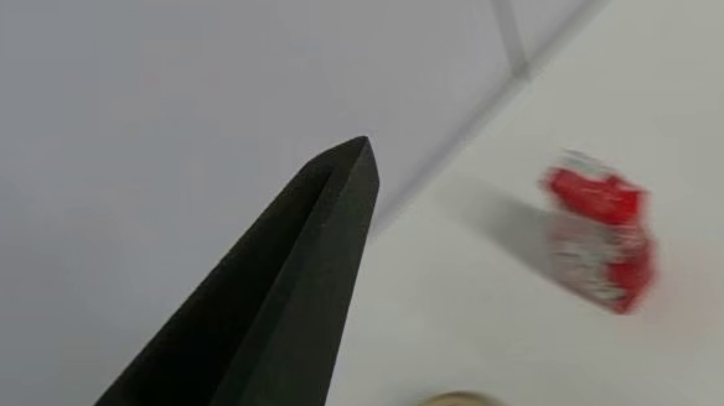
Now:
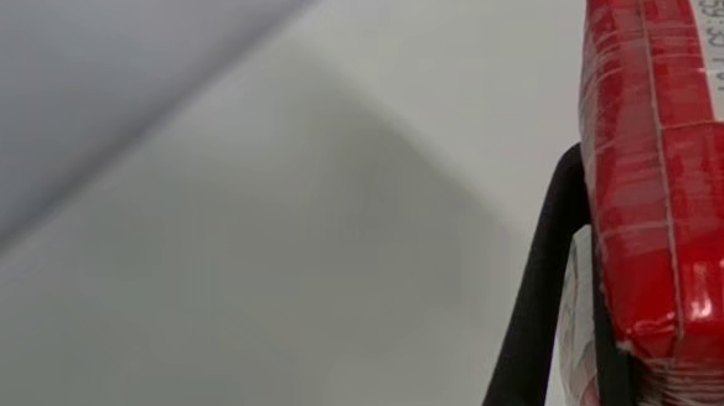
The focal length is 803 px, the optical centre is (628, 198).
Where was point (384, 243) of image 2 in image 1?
[508, 258]
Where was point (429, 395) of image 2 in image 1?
[551, 338]
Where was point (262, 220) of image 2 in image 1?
[431, 258]
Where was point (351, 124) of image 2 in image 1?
[476, 195]
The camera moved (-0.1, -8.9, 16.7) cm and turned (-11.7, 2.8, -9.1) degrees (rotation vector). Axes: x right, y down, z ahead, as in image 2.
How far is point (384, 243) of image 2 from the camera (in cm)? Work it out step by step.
Same point in image 1: (508, 258)
Lens distortion: small
Corrected for the turn = (508, 258) rotated by (11.7, -2.8, 9.1) degrees = (471, 70)
Parallax in y = 70 - 243 = -173 px
Pixels from centre = 70 - 198 = -128 px
Depth = (focal length × move down - pixels from centre × move ahead) / parallax = (803 × (-8.9) - (-128) × 16.7) / (-173) = (-7146.7 - (-2137.6)) / (-173) = -5009.1 / (-173) = 29.0 cm
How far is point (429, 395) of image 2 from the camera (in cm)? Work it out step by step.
Same point in image 1: (551, 338)
Lens distortion: small
Corrected for the turn = (551, 338) rotated by (11.7, -2.8, 9.1) degrees = (504, 157)
Parallax in y = 157 - 395 = -238 px
Pixels from centre = 157 - 198 = -41 px
Depth = (focal length × move down - pixels from centre × move ahead) / parallax = (803 × (-8.9) - (-41) × 16.7) / (-238) = (-7146.7 - (-684.7)) / (-238) = -6462 / (-238) = 27.2 cm
